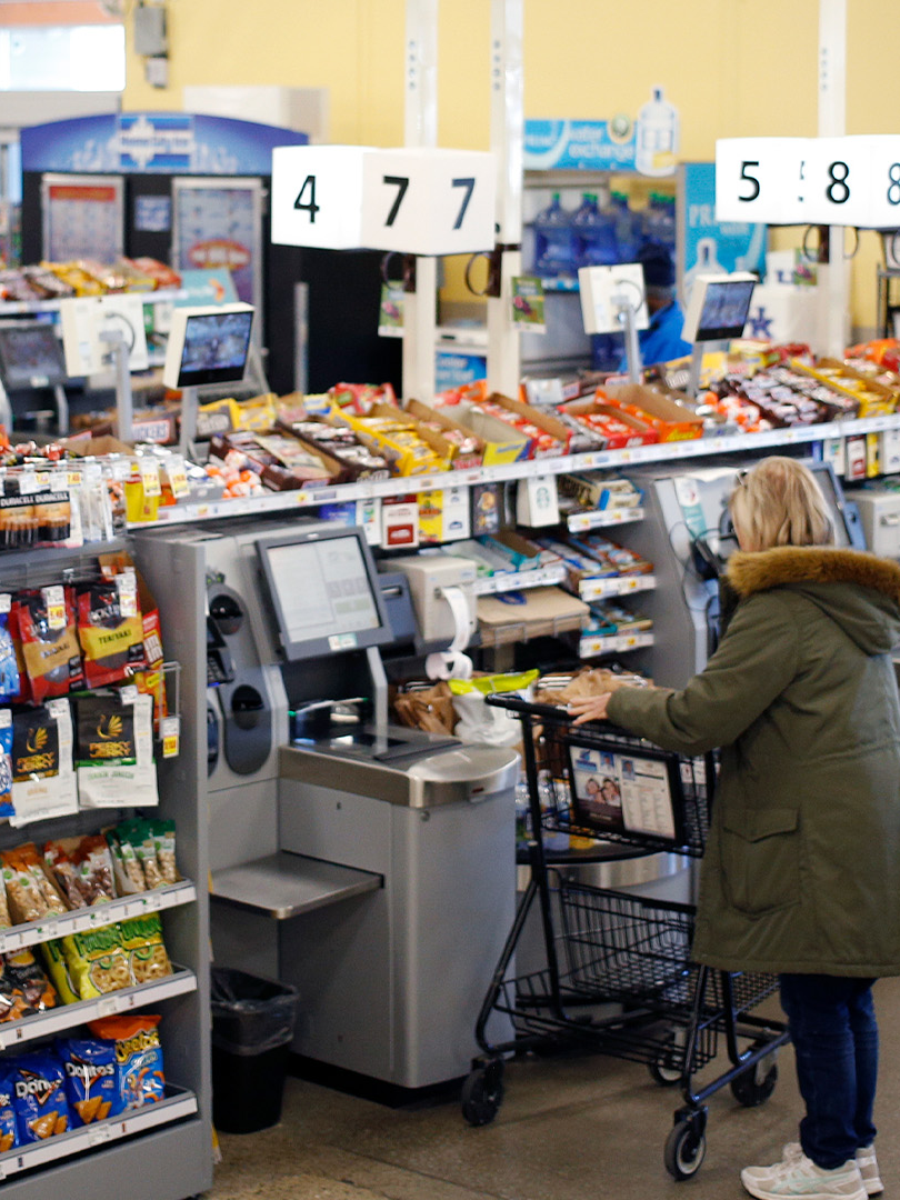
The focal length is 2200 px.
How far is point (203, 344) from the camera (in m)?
5.453
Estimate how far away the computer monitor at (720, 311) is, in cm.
680.1
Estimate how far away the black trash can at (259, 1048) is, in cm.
471.9
